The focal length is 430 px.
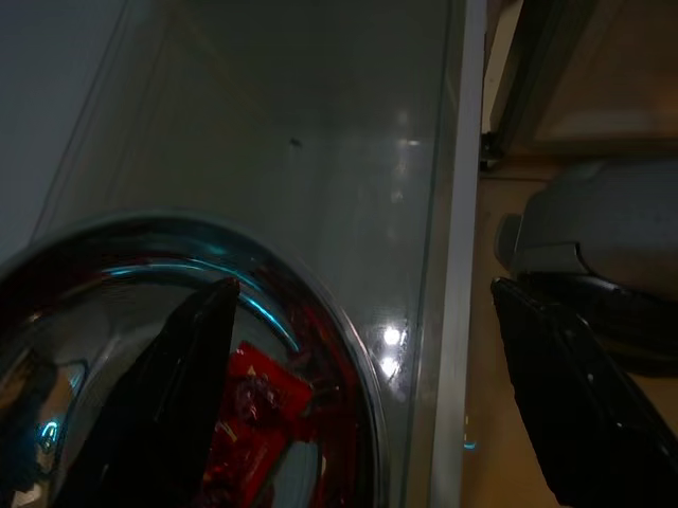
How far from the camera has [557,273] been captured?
0.23 m

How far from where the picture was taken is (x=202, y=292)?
96 mm

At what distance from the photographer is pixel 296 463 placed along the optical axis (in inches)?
6.77

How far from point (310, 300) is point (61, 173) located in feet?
0.65

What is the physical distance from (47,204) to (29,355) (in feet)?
0.39

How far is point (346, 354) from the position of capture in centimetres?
15.1

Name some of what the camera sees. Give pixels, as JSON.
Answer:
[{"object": "bowl", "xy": [319, 316]}]

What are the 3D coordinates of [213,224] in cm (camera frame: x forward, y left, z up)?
(16.8, 5.0, 1.2)

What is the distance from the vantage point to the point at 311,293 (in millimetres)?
160

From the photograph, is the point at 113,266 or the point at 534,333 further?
the point at 113,266

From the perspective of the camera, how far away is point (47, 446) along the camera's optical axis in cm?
16.8

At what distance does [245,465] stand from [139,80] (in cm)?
26.1

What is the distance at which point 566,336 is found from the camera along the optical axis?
0.252 ft

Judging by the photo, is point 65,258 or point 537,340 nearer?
point 537,340

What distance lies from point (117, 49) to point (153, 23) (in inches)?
1.43

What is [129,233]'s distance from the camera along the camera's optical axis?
16.9 cm

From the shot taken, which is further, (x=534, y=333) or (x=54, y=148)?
(x=54, y=148)

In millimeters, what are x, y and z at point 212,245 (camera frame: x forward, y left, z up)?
(174, 52, 4)
